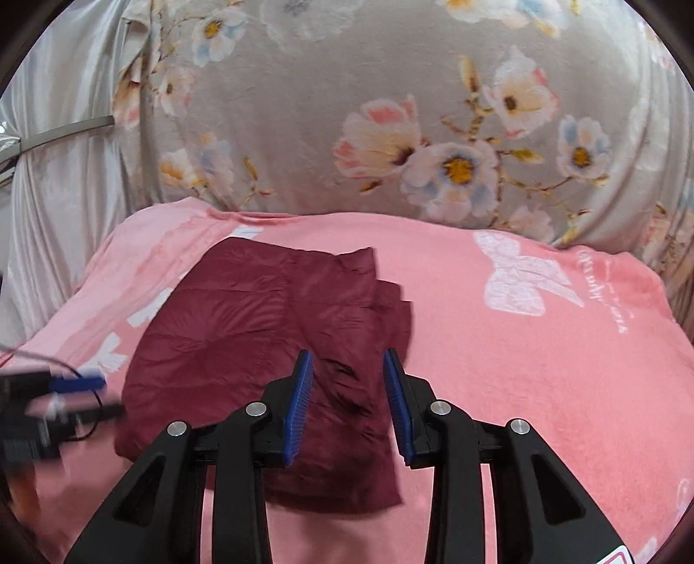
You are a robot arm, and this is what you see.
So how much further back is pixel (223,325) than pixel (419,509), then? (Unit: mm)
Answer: 67 mm
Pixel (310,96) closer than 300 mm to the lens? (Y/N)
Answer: N
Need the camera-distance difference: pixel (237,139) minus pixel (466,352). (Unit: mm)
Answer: 227 mm
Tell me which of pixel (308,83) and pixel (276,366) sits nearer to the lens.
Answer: Pixel (276,366)
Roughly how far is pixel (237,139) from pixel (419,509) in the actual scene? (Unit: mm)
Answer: 723 mm
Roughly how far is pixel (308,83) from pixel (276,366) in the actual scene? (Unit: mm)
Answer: 513 mm
